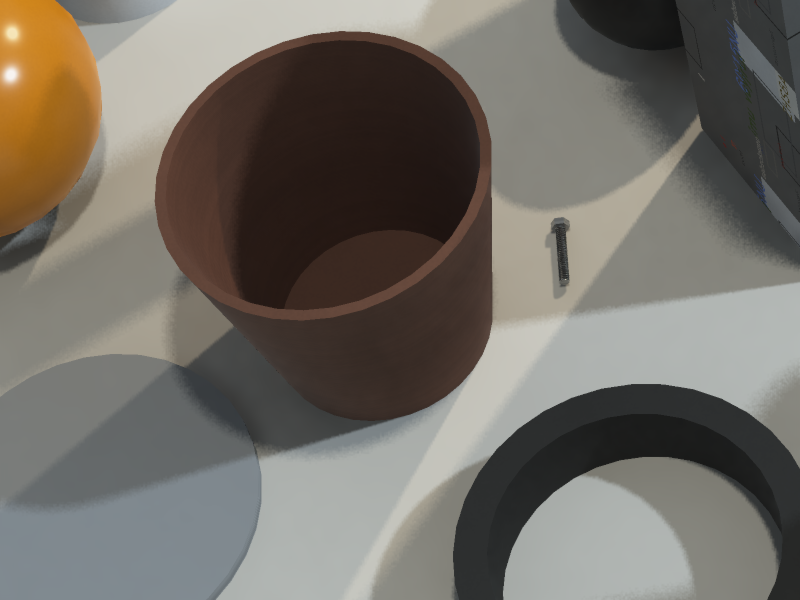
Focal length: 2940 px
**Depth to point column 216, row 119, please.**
about 791 millimetres

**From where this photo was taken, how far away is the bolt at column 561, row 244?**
about 828 millimetres

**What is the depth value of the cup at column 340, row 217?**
about 837 millimetres

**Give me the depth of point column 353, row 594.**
about 788 millimetres

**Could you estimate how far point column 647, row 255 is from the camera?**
about 825 millimetres

